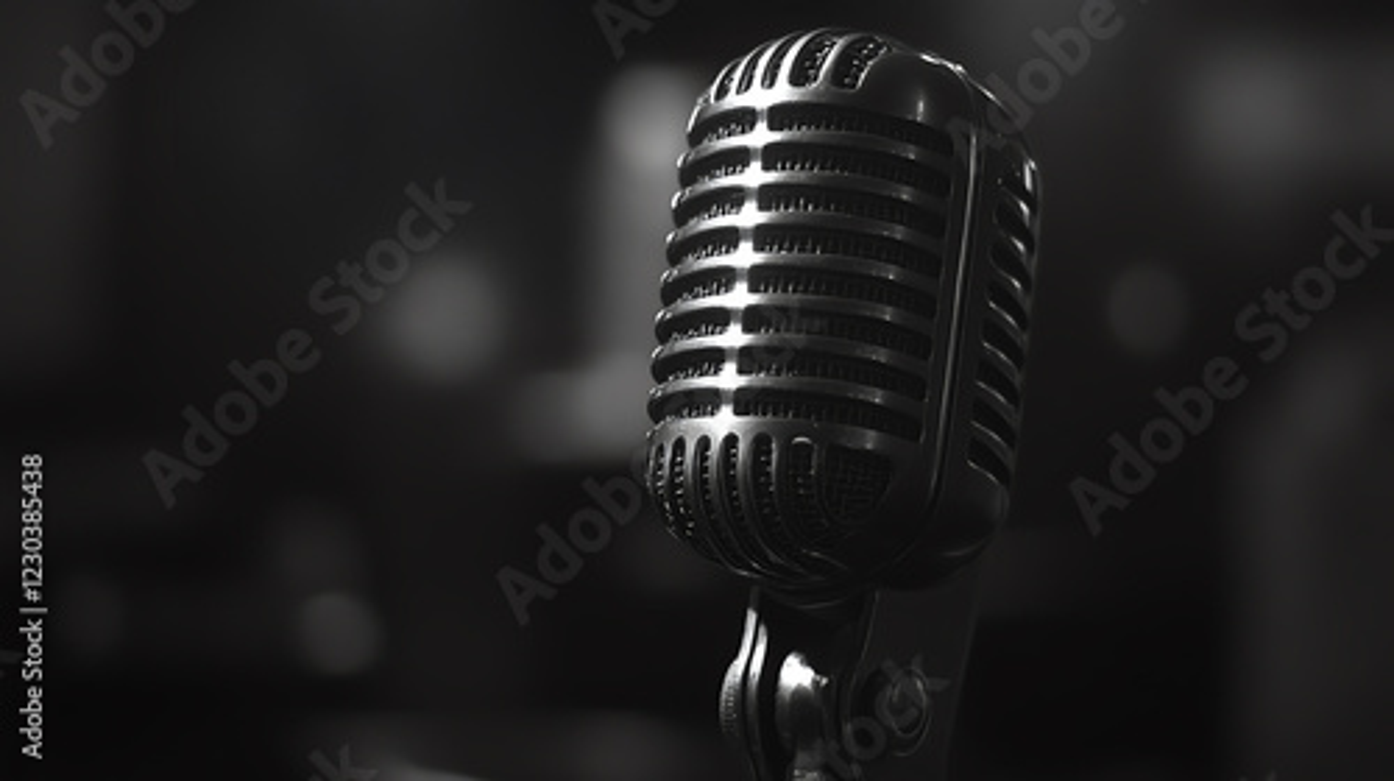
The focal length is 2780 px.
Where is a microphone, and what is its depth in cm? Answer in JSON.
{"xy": [843, 316], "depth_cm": 63.6}
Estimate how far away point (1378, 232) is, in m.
0.861
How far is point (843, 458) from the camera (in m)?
0.634
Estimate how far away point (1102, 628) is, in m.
0.891
